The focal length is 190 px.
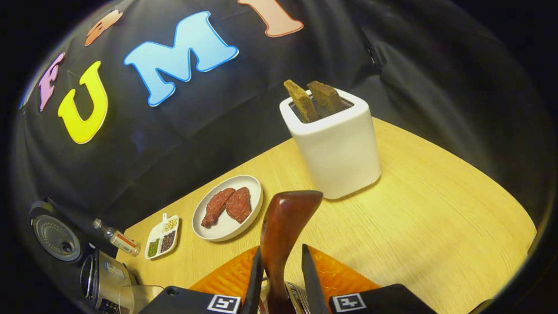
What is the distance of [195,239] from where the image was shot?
0.373 m

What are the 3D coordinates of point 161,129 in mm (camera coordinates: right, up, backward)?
(-414, 120, -543)

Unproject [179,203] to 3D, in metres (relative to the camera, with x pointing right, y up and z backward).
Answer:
(-0.355, -0.182, -0.560)

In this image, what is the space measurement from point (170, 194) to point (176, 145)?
0.246 metres

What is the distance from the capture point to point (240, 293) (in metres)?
0.069

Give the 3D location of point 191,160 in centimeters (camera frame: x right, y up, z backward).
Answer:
(-32.3, -1.0, -62.2)

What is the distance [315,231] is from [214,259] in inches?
8.61

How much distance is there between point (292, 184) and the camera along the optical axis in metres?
0.404

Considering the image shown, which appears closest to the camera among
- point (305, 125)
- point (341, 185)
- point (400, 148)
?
point (305, 125)

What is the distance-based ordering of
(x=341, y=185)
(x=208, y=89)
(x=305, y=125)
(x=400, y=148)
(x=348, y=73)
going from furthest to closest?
(x=348, y=73), (x=208, y=89), (x=400, y=148), (x=341, y=185), (x=305, y=125)

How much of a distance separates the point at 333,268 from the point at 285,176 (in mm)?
351

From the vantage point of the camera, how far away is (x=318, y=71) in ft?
2.010

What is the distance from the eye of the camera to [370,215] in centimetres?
24.5

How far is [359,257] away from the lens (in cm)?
19.4

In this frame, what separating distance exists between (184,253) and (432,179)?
0.561 m

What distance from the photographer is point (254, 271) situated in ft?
0.314

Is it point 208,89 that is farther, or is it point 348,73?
point 348,73

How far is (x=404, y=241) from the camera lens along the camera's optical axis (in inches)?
7.06

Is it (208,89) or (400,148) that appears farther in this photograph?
(208,89)

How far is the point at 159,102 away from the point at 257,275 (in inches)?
25.58

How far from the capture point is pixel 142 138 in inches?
20.81

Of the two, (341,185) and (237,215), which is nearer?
(341,185)

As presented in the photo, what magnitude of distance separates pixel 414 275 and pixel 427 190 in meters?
0.159
